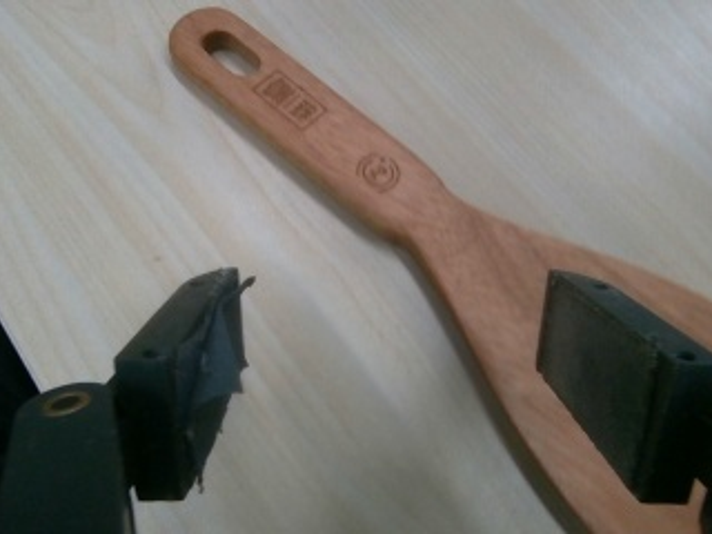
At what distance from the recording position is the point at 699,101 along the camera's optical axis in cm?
17.3

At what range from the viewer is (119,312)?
0.124 meters

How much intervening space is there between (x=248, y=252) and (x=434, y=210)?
0.174 feet

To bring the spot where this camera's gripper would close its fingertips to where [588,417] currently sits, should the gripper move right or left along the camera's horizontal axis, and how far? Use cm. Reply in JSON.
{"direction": "right", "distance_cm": 3.3}

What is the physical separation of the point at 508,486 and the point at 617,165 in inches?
4.20

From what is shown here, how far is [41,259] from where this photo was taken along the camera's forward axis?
12.6 centimetres

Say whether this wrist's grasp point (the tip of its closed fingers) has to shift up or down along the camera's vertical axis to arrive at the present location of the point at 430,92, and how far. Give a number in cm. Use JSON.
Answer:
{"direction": "up", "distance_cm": 6.4}

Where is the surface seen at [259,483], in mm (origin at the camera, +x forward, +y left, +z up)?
(116, 23, -52)

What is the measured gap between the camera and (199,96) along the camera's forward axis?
0.148 meters

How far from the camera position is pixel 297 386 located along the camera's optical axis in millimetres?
124

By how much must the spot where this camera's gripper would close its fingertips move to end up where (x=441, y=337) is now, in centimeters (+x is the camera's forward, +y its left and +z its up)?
(2.0, -1.7, -1.3)

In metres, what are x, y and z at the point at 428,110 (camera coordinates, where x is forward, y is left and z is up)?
(0.157, -0.023, 0.051)

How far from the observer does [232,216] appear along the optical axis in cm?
13.7

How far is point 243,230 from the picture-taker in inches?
5.35

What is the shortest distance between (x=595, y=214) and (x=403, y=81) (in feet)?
0.244

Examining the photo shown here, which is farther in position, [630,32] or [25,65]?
[630,32]

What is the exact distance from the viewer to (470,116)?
0.158m

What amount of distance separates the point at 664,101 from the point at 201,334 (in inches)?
7.00

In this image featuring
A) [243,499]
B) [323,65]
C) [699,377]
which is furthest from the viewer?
[323,65]

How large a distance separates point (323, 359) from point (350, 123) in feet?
0.223

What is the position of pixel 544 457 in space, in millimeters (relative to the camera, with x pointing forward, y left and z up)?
(119, -46, -47)

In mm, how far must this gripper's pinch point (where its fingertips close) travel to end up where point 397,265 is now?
27

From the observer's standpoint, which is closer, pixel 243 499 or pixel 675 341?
pixel 675 341

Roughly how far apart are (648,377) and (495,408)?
6.3cm

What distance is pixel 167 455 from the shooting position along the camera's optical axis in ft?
0.213

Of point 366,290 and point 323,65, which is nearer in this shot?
point 366,290

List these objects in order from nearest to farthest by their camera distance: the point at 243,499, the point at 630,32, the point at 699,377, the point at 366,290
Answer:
the point at 699,377, the point at 243,499, the point at 366,290, the point at 630,32
